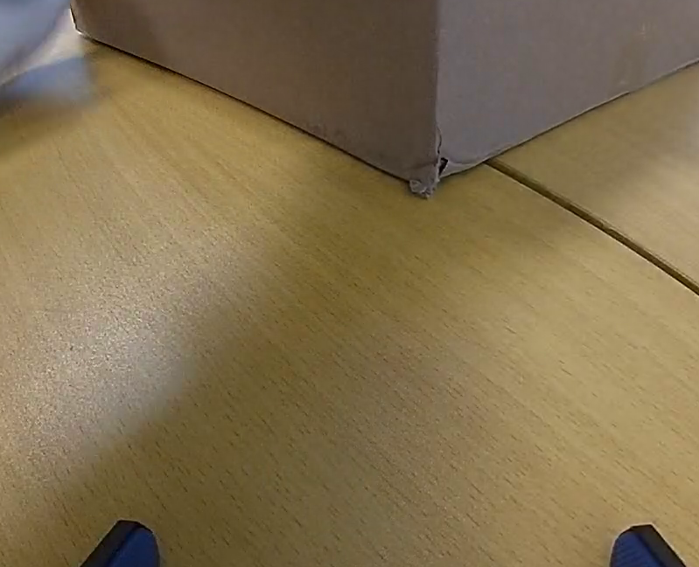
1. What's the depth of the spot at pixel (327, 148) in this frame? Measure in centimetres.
around 22.7 cm
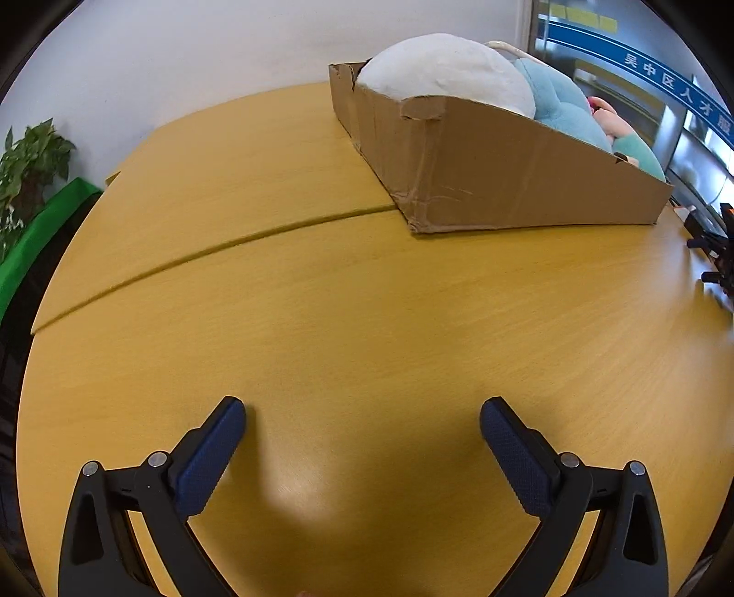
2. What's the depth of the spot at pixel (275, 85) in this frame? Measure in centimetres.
around 60.9 cm
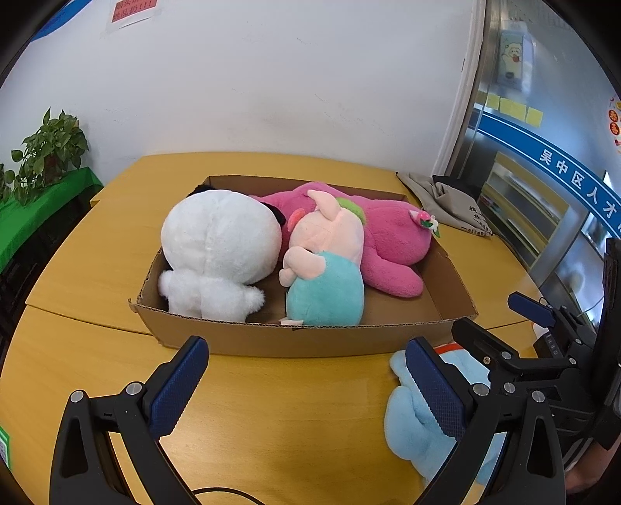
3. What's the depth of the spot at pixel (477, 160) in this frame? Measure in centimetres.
around 80.4 cm
